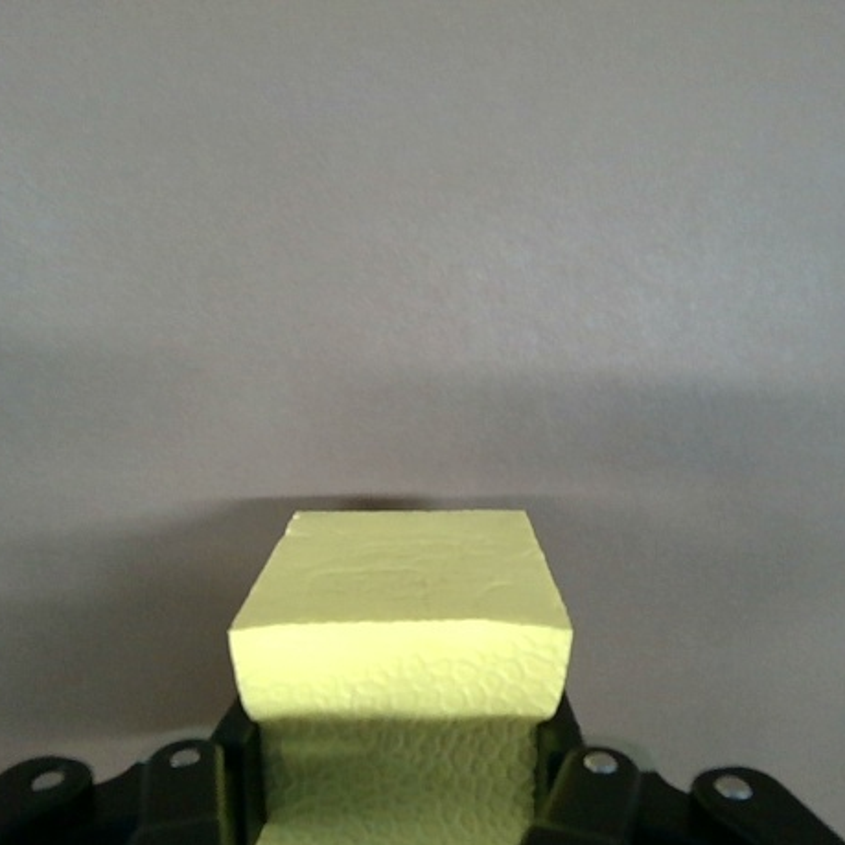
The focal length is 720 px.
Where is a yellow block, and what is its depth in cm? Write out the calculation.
Pixel: (400, 639)
Edges: (242, 696), (558, 696)
Apparent span = 558 − 242 = 316 px
Real span ≈ 5.6 cm
Depth = focal length × real span / apparent span = 720 × 5.6 / 316 = 12.8 cm
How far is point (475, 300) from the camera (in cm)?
21.7
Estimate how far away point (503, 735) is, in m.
0.129
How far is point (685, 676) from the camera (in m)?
0.257
